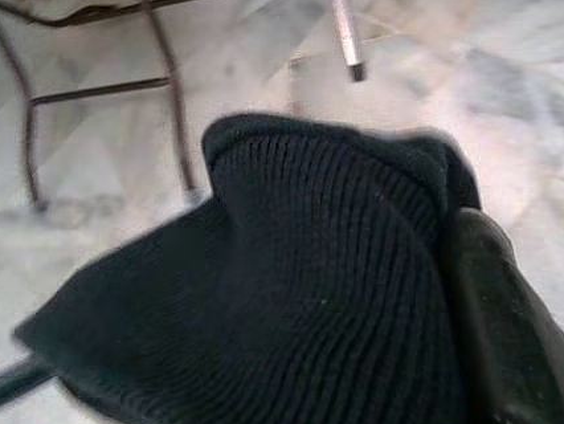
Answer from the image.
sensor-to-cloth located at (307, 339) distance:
62 millimeters
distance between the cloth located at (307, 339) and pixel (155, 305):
29 millimeters
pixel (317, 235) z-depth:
71 millimeters
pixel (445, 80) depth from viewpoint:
912 millimeters
